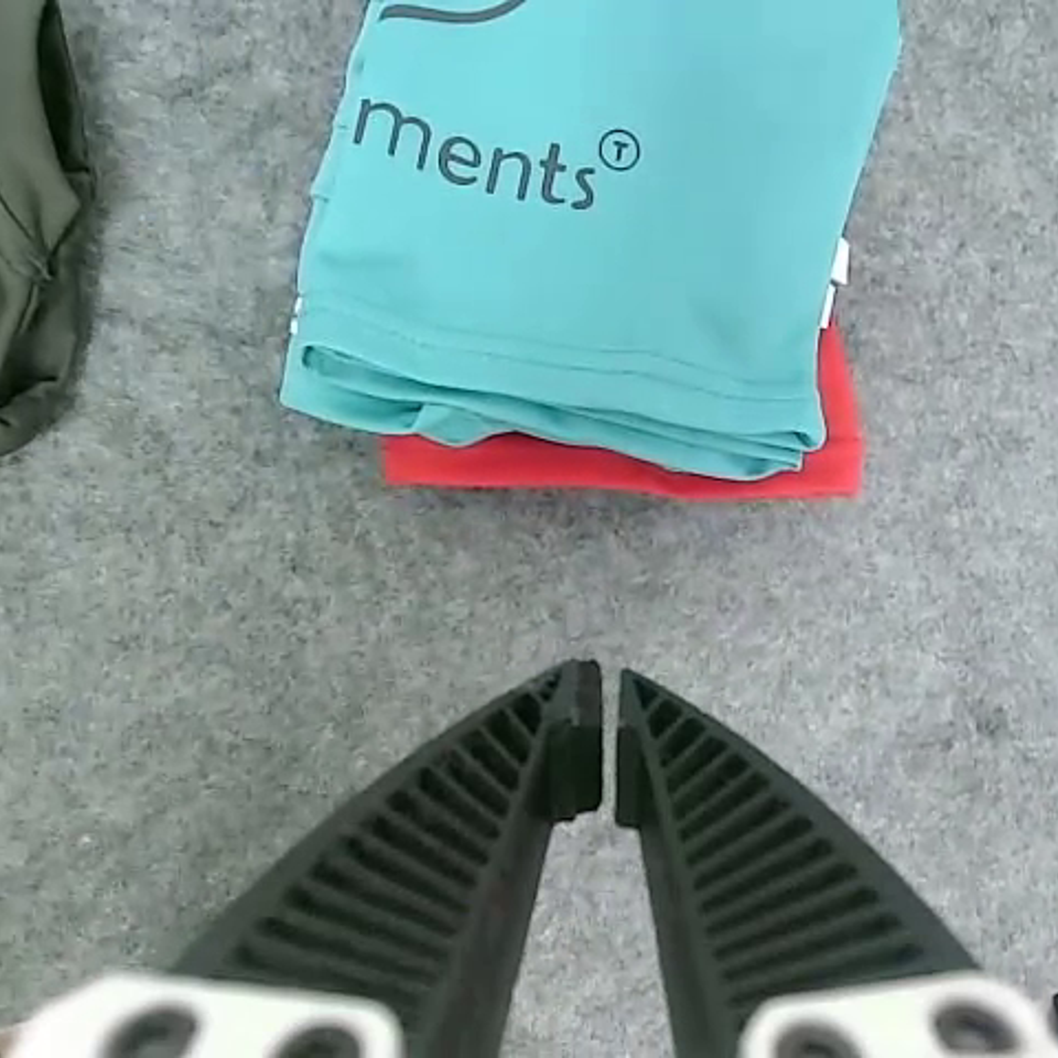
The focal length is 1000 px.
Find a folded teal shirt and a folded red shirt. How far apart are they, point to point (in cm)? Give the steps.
Folded teal shirt: pixel (605, 197), depth ≈ 27.4 cm
Folded red shirt: pixel (605, 468), depth ≈ 27.9 cm
Offset in the image plane ≈ 7.4 cm
Depth offset = 27.9 − 27.4 = 0.5 cm
Straight-line distance = √(offset in the image plane² + depth offset²) = √(7.4² + 0.5²) = 7.4 cm
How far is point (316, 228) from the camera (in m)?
0.259
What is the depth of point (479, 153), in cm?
26.7
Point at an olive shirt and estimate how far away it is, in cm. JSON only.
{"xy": [1, 219], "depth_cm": 25.8}
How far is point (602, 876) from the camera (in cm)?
30.8
